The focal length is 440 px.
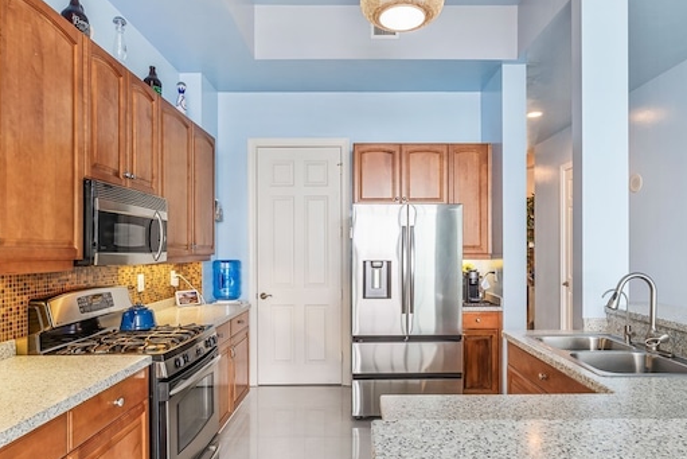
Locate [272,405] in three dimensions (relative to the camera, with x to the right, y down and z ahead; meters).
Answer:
(-0.58, 1.45, 3.58)

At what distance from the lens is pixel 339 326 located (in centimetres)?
407

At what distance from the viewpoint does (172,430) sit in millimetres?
2007

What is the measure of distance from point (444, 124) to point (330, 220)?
4.58 ft

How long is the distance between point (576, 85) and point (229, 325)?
2653 millimetres

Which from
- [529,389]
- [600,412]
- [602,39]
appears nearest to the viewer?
[600,412]

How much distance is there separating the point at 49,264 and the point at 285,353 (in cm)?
263

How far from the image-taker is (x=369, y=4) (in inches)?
90.4

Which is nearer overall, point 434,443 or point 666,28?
point 434,443

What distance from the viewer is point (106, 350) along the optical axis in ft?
6.43

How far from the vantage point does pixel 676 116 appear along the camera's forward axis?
361cm

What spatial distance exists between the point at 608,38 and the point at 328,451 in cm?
291

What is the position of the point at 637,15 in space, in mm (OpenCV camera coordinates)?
(1849, -1339, 2759)

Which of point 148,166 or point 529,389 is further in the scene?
point 148,166

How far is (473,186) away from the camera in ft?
12.5

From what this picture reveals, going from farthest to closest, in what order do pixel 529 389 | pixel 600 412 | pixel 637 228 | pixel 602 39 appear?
1. pixel 637 228
2. pixel 602 39
3. pixel 529 389
4. pixel 600 412

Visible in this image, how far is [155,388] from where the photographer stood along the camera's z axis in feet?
6.28

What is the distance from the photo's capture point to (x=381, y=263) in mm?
3297

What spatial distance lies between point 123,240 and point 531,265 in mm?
6253

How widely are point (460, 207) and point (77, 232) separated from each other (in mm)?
2467

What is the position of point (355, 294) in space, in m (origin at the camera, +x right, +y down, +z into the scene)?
(0.09, 0.49, 3.31)

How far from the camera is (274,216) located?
415cm

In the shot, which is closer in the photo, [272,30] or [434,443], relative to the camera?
[434,443]
